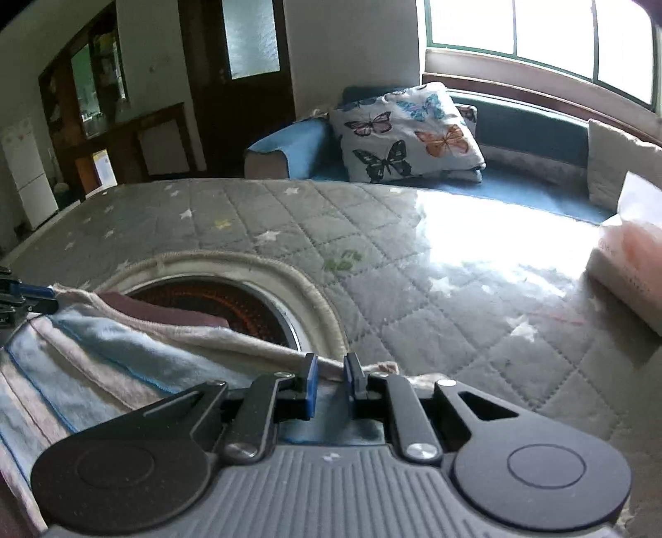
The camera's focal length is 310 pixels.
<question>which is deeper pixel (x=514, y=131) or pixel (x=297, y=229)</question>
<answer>Pixel (x=514, y=131)</answer>
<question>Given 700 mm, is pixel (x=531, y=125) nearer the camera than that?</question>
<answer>No</answer>
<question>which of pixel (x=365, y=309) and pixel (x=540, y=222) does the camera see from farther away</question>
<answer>Pixel (x=540, y=222)</answer>
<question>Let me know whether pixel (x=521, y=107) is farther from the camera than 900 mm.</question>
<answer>Yes</answer>
